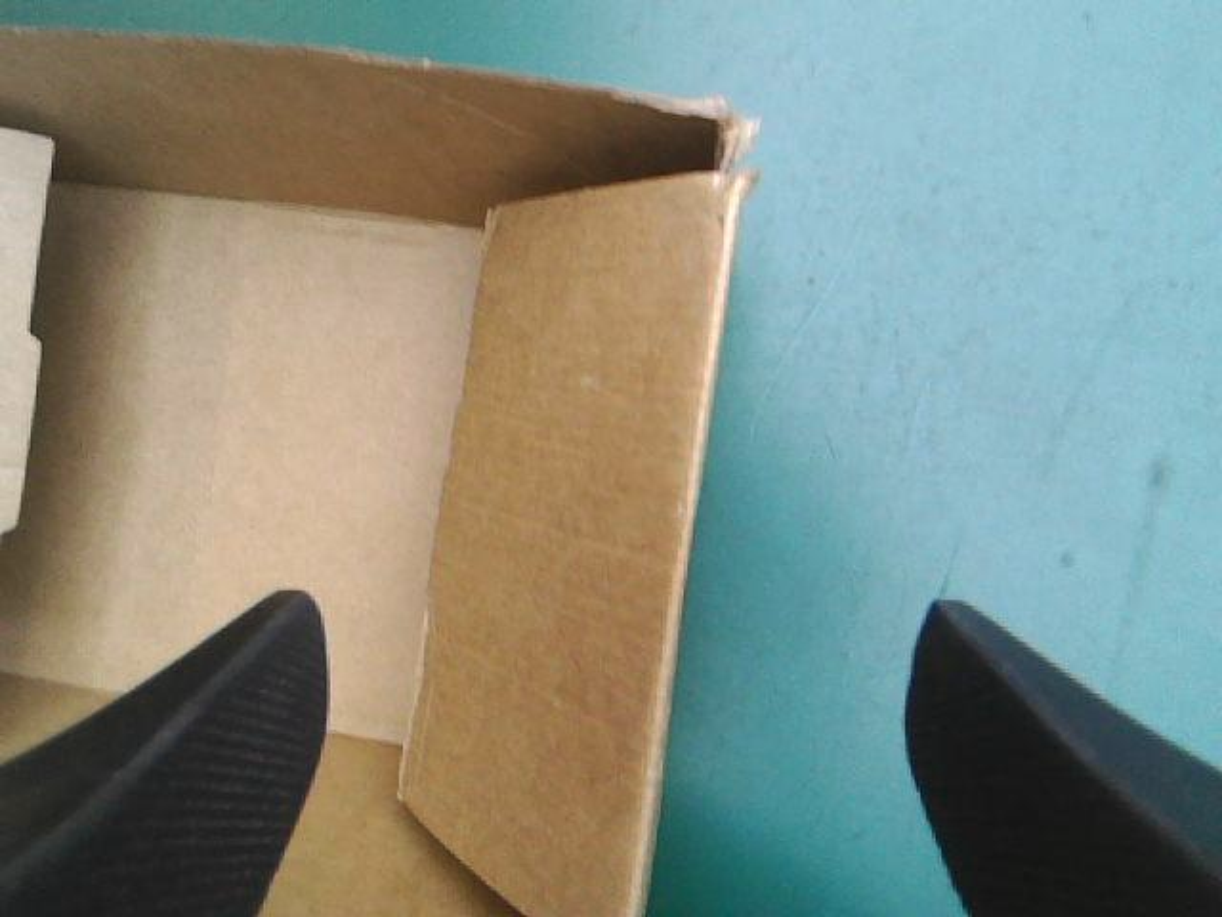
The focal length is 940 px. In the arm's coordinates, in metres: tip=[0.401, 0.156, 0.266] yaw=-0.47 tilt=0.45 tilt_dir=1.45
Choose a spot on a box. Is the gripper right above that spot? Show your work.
Box: at (379, 316)
Where the gripper would land: (670, 590)
Error right in the image ≈ -0.108 m
Error up in the image ≈ 0.074 m
Image right, in the arm's axes = (cos(yaw), sin(yaw)) = (cos(-0.47), sin(-0.47)) = (0.892, -0.453)
Image up, in the arm's axes = (-sin(yaw), cos(yaw)) = (0.453, 0.892)
Move = error right * image right + error up * image up = -0.108 * (0.892, -0.453) + 0.074 * (0.453, 0.892) = (-0.063, 0.115) m
Goal = tip + move = (0.401, 0.156) + (-0.063, 0.115) = (0.338, 0.271) m
Length of the move = sqrt((-0.063)^2 + 0.115^2) = 0.131 m
Lined up (within 0.02 m)? 0.131 >= 0.02, so no
